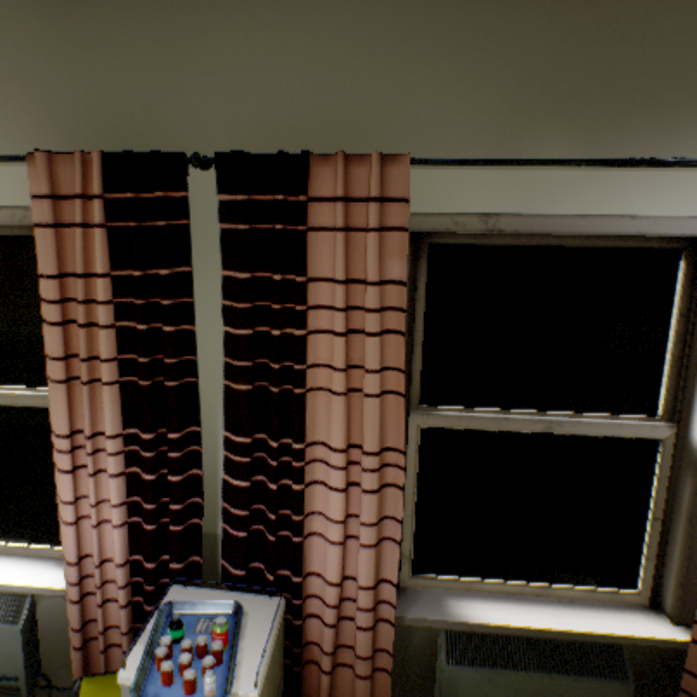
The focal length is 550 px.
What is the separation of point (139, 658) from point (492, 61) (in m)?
2.50

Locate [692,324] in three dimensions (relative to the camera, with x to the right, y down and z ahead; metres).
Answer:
(1.37, -0.10, 2.34)

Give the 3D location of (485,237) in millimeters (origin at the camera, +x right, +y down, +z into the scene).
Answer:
(557, -464, 2342)

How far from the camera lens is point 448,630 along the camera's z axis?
2550mm

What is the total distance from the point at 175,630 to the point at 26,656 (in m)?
1.15

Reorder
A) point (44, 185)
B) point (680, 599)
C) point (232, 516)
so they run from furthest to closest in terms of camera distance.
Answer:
point (680, 599)
point (232, 516)
point (44, 185)

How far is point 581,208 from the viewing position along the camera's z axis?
215 cm

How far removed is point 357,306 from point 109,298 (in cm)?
97

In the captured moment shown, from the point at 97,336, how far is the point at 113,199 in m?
0.55

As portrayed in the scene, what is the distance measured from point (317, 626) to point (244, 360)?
122 cm

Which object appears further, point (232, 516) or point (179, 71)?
point (232, 516)

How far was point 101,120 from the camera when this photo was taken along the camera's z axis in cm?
211

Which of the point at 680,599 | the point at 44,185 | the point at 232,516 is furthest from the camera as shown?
the point at 680,599

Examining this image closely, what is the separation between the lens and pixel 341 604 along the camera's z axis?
238cm

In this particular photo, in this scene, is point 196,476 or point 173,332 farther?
point 196,476

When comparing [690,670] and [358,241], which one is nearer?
[358,241]

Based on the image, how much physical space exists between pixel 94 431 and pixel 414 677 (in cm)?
184

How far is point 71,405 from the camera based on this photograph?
223 centimetres

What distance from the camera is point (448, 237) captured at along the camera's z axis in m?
2.34

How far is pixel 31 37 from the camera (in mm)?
2052

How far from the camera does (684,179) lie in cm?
212

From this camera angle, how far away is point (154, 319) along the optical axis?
216 cm

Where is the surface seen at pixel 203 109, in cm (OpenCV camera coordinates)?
(-57, -93, 210)
